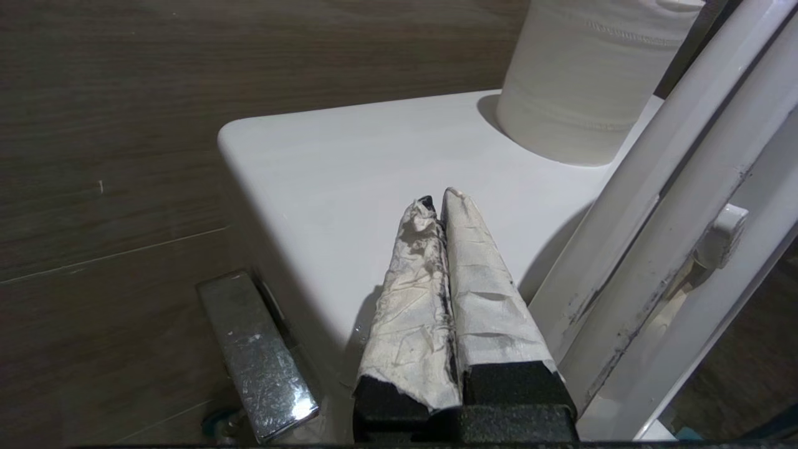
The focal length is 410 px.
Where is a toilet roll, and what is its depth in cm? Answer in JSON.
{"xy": [596, 47], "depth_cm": 23.8}
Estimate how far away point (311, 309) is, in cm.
15.8
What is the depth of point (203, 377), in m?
0.516
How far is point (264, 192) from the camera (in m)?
0.194
